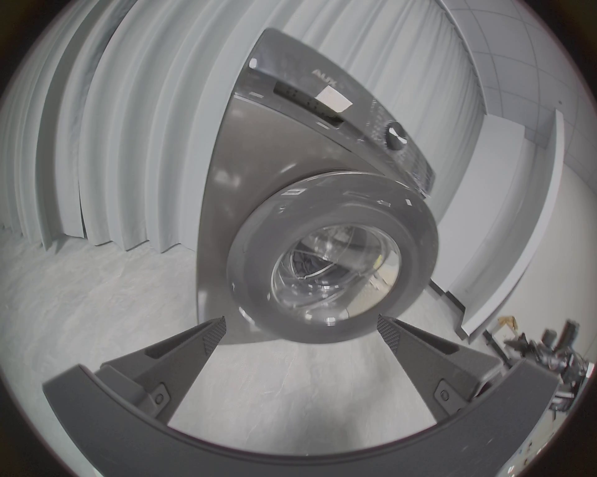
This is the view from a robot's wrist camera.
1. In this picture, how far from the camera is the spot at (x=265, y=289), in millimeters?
I'd say 330 millimeters.
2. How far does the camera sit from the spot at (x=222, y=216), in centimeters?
About 25.8 centimeters.
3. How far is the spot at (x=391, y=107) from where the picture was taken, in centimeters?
That's 74.9 centimeters.
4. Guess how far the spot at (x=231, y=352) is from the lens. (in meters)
0.506 meters from the camera.
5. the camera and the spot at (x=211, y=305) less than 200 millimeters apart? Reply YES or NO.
NO.
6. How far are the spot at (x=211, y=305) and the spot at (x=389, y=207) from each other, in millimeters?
I get 452 millimeters.
